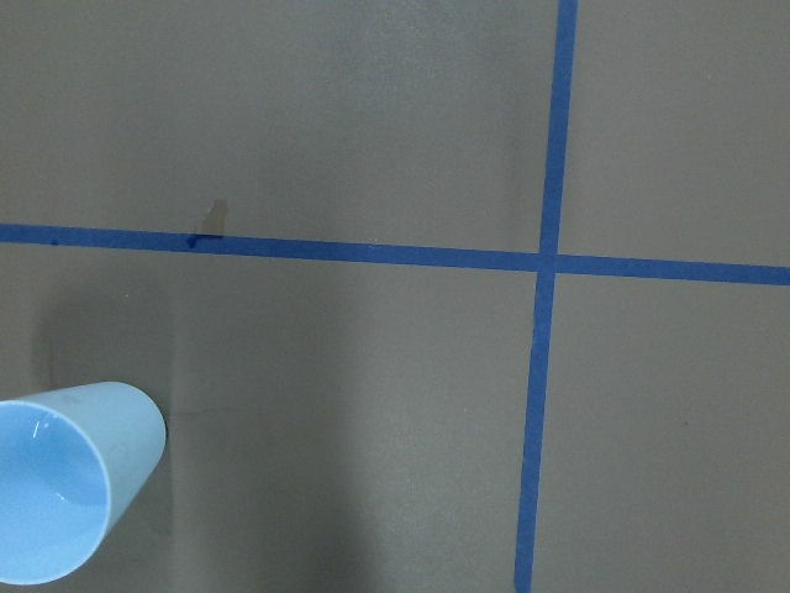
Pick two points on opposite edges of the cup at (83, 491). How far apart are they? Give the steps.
Actual span ≈ 7.7 cm
Edges: (83, 386), (83, 563)
Apparent span = 563 - 386 = 177 px
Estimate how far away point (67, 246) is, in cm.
30.5
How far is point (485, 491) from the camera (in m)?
0.314
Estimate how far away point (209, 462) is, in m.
0.314
